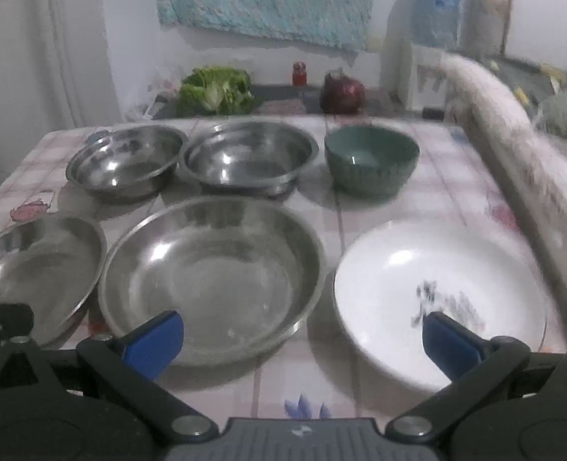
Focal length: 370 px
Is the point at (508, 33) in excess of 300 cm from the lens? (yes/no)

No

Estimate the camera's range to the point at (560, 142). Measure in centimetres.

Maybe 44.4 cm.

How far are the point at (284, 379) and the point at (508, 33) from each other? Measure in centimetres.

It's about 225.7 cm.

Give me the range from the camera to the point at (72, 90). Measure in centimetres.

162.1 cm.

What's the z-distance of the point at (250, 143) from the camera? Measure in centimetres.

49.4 cm, roughly.

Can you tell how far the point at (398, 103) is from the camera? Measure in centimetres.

It's about 201.9 cm away.

